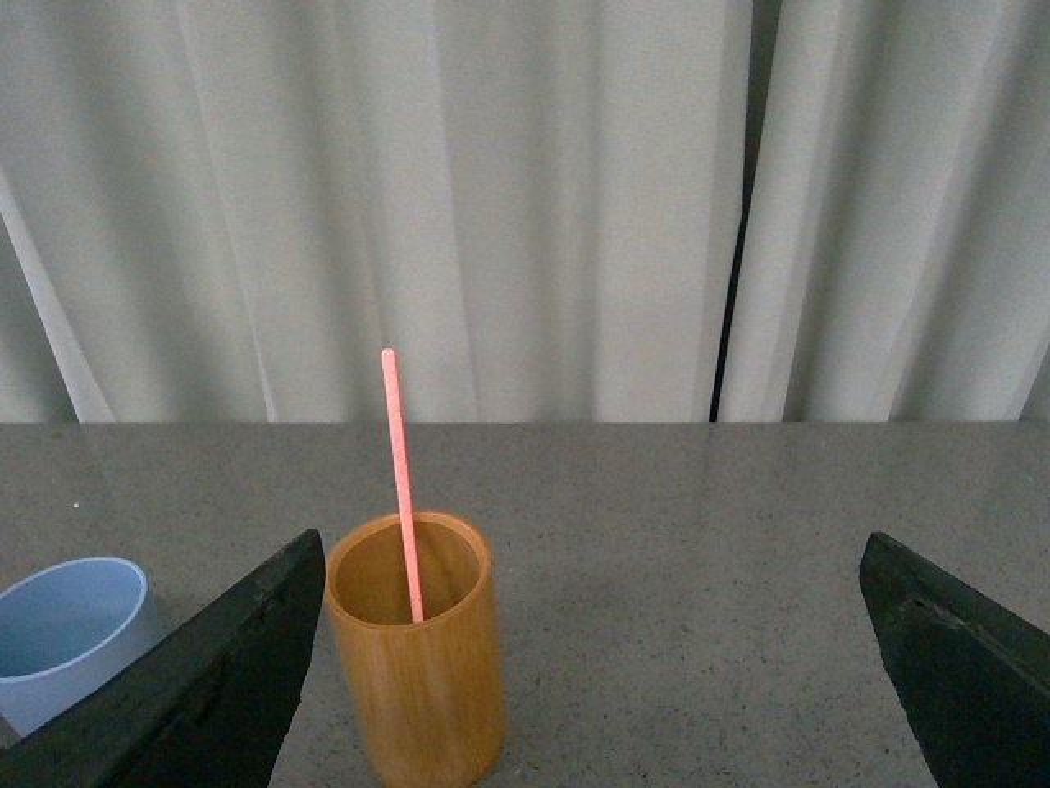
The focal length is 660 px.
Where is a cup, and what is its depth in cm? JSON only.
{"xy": [424, 682], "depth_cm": 28.7}
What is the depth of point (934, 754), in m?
0.084
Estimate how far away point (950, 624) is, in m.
0.079
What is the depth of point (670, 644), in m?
0.419
